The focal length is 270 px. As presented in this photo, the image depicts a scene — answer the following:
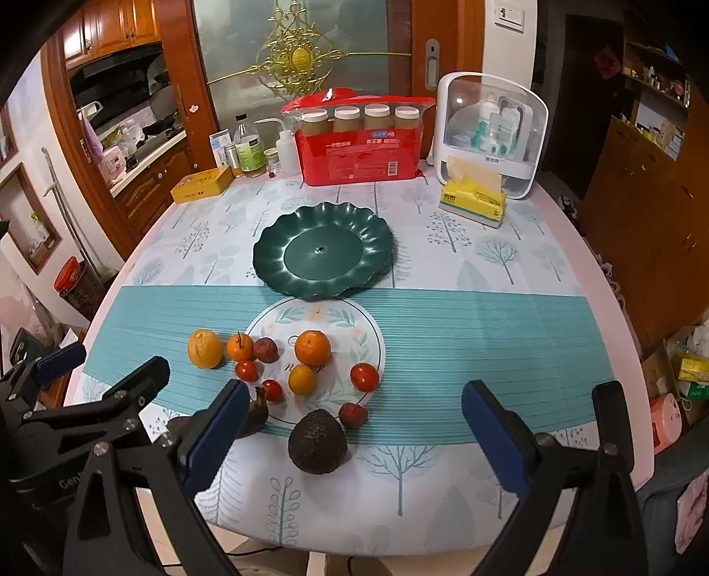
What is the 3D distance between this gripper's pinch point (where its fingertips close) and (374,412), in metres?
0.20

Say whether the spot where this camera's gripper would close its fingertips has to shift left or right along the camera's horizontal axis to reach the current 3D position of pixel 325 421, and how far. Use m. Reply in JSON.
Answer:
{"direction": "left", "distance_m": 0.032}

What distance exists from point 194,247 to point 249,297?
0.24 m

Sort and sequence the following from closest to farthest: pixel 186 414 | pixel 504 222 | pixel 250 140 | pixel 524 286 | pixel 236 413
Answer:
pixel 236 413
pixel 186 414
pixel 524 286
pixel 504 222
pixel 250 140

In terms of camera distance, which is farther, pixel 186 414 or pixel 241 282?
pixel 241 282

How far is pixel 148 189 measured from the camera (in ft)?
3.85

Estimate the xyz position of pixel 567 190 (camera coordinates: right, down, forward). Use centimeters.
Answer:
(217.5, -117.6, 196.1)

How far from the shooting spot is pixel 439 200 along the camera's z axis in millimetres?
560

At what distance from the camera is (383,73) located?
0.55 metres

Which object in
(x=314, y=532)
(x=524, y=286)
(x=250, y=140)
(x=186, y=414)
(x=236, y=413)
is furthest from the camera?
(x=250, y=140)

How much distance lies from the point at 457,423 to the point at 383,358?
0.13 m

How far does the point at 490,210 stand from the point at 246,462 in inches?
23.21

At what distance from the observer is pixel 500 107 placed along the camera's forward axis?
18.12 inches

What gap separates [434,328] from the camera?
0.37 meters

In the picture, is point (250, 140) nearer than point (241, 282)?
No

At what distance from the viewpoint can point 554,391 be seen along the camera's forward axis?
0.29 meters

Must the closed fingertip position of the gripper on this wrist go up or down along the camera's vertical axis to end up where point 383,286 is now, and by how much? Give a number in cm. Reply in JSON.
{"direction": "up", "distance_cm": 6.5}

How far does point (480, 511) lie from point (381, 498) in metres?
0.12

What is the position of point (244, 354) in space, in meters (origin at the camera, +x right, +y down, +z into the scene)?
(-0.145, 0.065, 0.329)

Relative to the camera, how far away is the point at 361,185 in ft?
2.00

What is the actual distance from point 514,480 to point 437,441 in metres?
0.24

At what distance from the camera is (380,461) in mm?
267

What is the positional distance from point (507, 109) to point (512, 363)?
1.945 ft

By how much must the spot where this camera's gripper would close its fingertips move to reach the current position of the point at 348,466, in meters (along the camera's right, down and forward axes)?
(-0.009, 0.145, 0.135)

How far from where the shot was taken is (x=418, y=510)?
22.8cm

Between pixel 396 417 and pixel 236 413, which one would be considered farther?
pixel 396 417

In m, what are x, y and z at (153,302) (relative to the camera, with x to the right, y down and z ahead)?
(-0.399, -0.004, 0.426)
